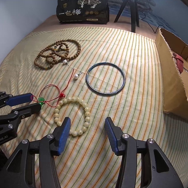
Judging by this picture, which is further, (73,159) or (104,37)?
(104,37)

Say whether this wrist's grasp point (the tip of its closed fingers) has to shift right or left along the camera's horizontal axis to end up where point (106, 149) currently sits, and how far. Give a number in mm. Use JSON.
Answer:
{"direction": "right", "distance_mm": 26}

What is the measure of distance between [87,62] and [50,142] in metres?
0.16

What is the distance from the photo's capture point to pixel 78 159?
0.10 meters

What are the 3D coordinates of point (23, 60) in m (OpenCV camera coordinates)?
(-0.224, -0.111, 0.207)

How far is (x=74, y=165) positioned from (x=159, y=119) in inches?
6.12

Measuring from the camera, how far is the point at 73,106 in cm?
13.8

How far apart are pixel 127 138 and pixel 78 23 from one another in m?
0.43

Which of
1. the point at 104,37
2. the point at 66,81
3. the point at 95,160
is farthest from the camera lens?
the point at 104,37

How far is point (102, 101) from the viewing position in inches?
5.45

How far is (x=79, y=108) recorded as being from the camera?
0.14m

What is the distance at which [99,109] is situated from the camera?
13.4 cm

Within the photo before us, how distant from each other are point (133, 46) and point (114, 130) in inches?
8.41

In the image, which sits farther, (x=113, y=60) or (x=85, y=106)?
(x=113, y=60)

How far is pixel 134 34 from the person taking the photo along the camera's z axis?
0.750 feet

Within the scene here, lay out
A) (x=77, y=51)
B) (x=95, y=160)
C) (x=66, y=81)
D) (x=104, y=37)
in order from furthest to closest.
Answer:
1. (x=104, y=37)
2. (x=77, y=51)
3. (x=66, y=81)
4. (x=95, y=160)

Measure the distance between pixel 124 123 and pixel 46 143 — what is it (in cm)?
10.7

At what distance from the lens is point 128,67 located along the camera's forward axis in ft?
0.54

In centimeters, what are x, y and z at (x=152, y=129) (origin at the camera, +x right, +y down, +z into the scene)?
(9.5, 5.6, 11.3)

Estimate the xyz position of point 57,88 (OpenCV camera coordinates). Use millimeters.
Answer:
(-68, -11, 154)

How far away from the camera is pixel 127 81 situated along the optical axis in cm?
15.1

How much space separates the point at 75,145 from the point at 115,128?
67mm

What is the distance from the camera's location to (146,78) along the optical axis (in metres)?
0.15

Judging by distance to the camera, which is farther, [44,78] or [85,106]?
[44,78]

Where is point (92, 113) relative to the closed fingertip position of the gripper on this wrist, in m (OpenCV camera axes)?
(0.006, -0.010, 0.004)

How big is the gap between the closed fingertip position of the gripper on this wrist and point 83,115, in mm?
11

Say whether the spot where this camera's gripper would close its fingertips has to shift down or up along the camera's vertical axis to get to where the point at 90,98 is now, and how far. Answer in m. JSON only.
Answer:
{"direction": "up", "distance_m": 0.033}
